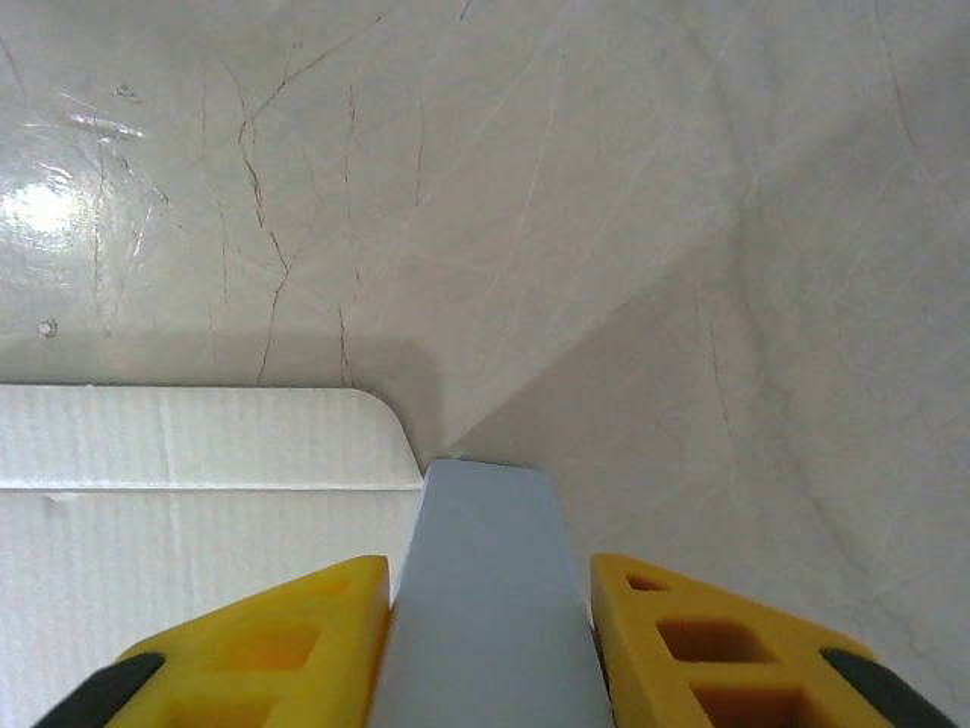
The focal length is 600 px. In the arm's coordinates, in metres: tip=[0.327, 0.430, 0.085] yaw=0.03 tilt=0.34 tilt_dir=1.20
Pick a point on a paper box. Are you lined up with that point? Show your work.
Paper box: pixel (199, 502)
Where the gripper would land: (487, 590)
Offset right in the picture ≈ -0.066 m
Offset up in the picture ≈ -0.010 m, after correcting for the viewing angle (in raw pixels, the point is above the landing spot)
Picture right, in the arm's axes = (cos(yaw), sin(yaw)) = (cos(0.03), sin(0.03)) = (1.000, 0.030)
Picture up, in the arm's axes = (-sin(yaw), cos(yaw)) = (-0.030, 1.000)
Move = offset right · picture right + offset up · picture up = -0.066 · (1.000, 0.030) + (-0.010) · (-0.030, 1.000) = (-0.066, -0.012) m
Goal = tip + move = (0.327, 0.430) + (-0.066, -0.012) = (0.261, 0.418) m
Length of the move = √((-0.066)² + (-0.012)²) = 0.067 m
Lined up (within 0.02 m)? 0.067 ≥ 0.02, so no
